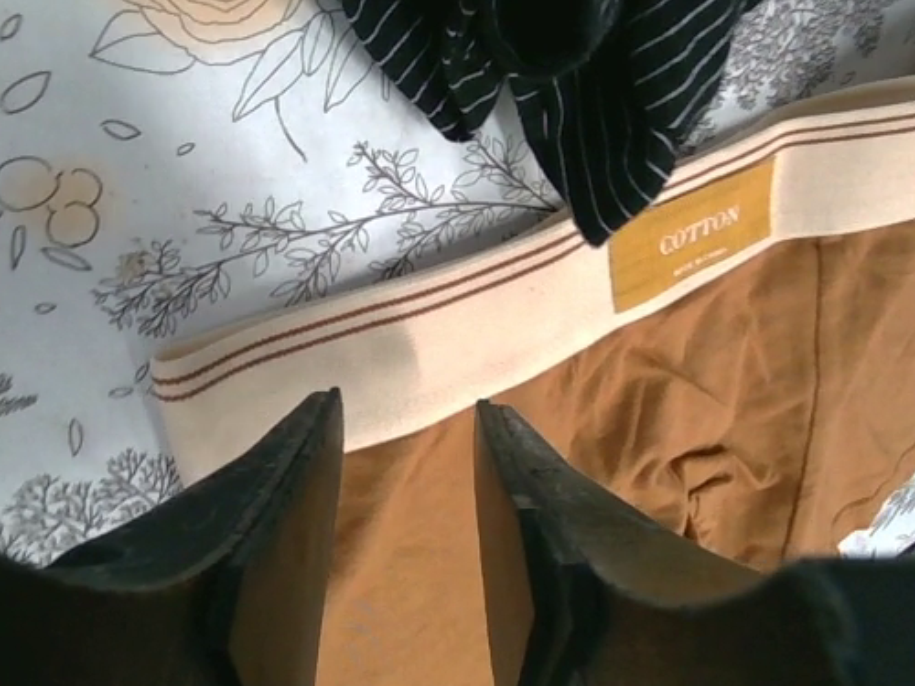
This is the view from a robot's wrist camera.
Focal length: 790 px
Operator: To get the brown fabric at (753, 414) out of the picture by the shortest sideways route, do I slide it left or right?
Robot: right
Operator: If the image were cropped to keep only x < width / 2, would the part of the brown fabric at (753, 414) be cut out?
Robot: yes
